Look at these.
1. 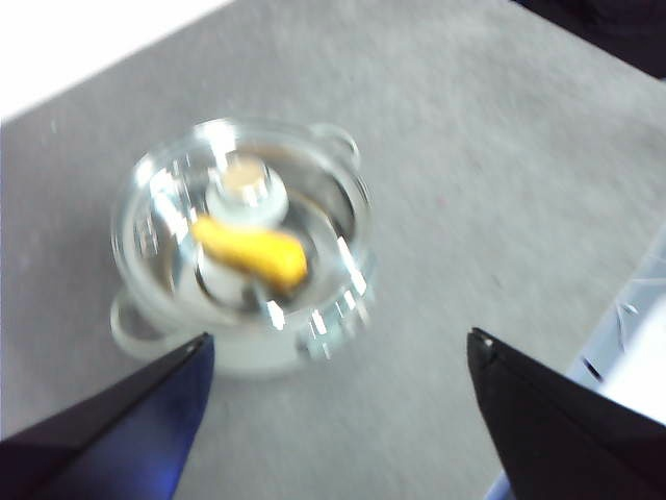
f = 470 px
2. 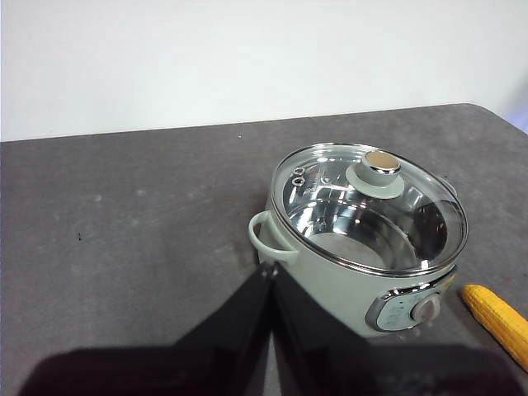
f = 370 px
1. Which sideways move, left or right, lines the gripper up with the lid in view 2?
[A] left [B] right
B
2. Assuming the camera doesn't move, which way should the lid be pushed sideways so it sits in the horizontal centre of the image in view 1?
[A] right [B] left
A
